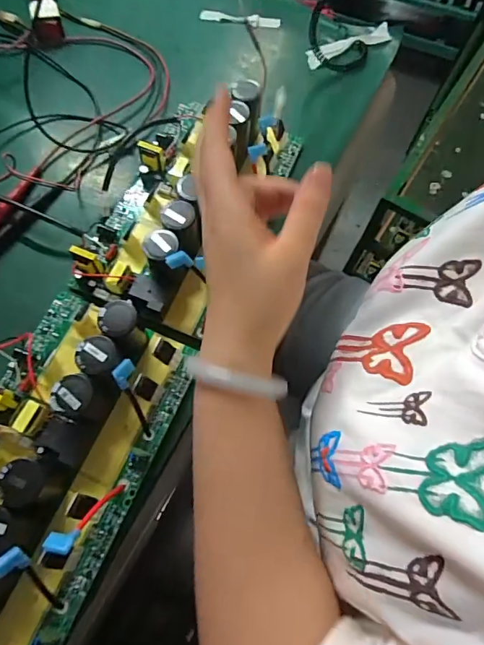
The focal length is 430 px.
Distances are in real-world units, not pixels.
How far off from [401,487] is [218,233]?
15.4 cm

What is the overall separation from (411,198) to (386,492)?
64.8 centimetres

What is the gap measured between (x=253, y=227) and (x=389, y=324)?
10.3cm

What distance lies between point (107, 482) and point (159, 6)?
0.53m

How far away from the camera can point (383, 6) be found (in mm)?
1401

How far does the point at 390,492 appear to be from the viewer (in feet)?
0.65

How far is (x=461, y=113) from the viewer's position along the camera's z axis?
2.618 feet

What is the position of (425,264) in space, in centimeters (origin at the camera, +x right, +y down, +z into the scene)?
(11.0, -3.6, 26.2)

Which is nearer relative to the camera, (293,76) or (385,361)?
(385,361)

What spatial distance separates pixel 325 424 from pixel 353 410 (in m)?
0.02

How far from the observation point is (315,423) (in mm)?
272

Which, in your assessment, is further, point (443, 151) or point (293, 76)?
point (443, 151)

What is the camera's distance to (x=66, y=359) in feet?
1.18

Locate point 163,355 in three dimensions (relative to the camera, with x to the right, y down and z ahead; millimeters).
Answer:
(-63, 24, 346)

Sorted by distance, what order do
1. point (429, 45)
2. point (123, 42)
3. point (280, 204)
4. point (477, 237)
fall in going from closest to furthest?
point (477, 237)
point (280, 204)
point (123, 42)
point (429, 45)

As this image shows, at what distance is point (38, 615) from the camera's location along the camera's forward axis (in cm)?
30.5

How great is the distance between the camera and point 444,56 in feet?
4.32

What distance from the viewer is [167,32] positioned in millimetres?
501

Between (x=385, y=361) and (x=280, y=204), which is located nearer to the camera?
(x=385, y=361)

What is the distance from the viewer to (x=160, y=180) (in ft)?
1.34

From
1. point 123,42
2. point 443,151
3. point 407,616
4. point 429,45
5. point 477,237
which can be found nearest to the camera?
point 407,616

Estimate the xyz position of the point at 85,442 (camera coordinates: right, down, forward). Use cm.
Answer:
(-11.6, 8.7, 32.6)

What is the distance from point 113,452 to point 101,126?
323 mm
